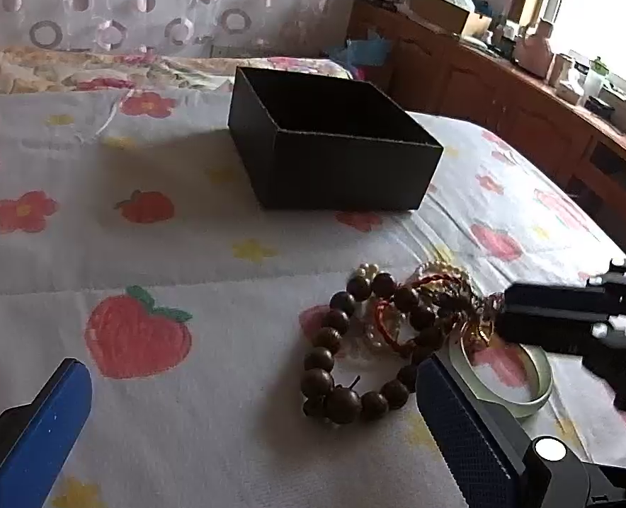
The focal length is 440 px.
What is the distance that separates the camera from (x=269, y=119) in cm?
26.0

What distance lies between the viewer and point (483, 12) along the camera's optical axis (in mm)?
1769

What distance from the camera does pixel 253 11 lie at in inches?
75.55

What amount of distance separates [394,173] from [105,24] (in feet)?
6.44

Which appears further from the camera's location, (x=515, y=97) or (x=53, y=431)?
(x=515, y=97)

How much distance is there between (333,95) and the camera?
1.222 ft

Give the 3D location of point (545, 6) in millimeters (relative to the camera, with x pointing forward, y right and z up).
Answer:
(1666, 1191, 1184)

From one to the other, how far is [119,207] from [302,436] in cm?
17.3

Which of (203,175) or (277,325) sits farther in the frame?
(203,175)

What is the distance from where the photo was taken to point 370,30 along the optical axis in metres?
2.04

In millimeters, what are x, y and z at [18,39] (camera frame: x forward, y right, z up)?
(1479, -1316, 991)

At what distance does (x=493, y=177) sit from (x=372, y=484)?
374 mm

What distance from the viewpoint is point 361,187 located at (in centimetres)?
29.4

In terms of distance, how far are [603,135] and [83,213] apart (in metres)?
1.46

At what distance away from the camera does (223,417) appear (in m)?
0.17

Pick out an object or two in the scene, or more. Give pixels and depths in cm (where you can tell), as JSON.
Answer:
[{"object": "brown wooden bead bracelet", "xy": [345, 362]}, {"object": "bedspread", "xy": [44, 270], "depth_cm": 19.3}, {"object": "black open box", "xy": [331, 146], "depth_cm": 26.5}, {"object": "pale green bangle", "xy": [515, 373]}]

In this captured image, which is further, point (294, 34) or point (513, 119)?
point (294, 34)

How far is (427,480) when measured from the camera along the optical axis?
0.17m
